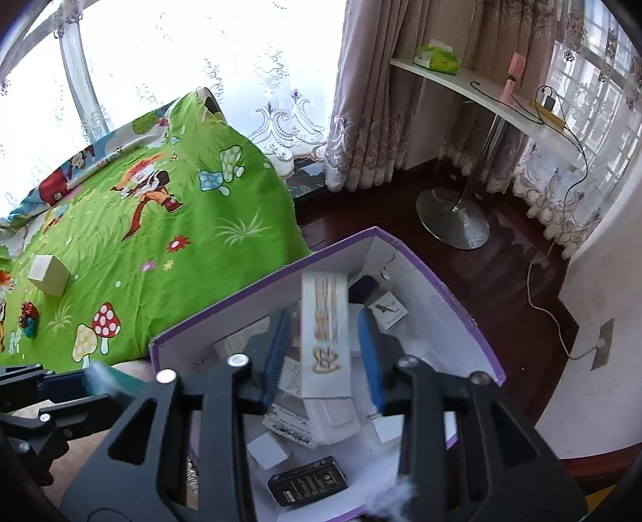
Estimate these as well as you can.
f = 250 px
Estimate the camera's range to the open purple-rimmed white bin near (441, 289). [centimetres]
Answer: About 24.8 cm from the camera.
